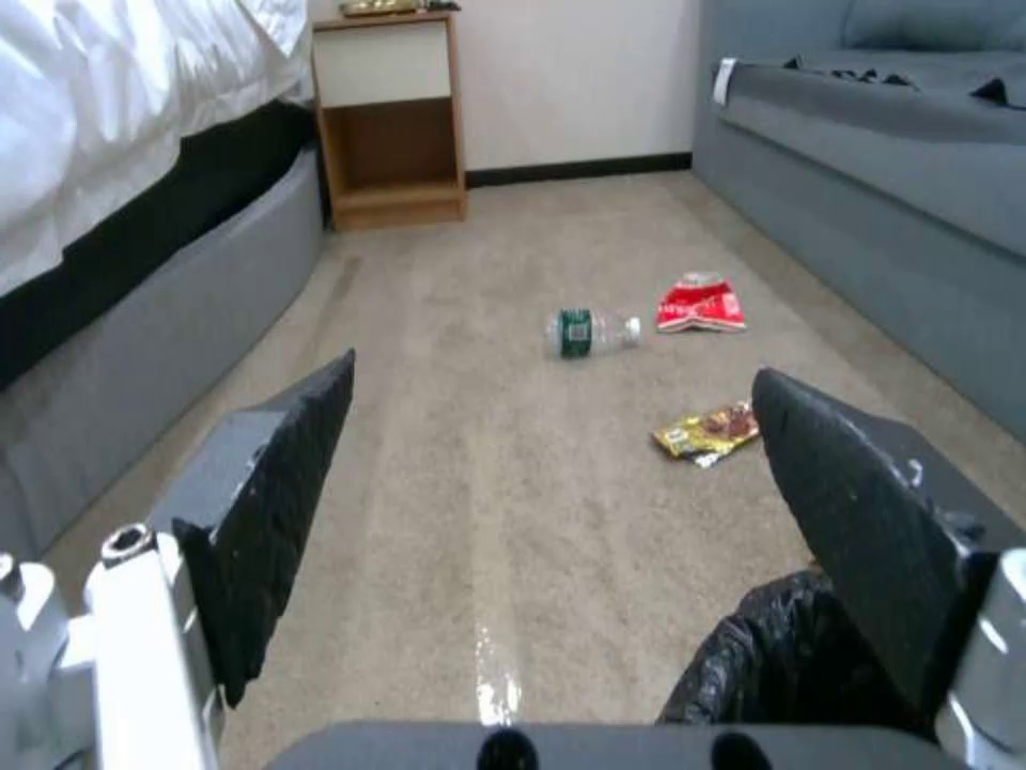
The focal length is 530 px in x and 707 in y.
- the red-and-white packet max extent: 6.1 inches
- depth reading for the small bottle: 37.4 inches
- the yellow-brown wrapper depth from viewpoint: 30.1 inches
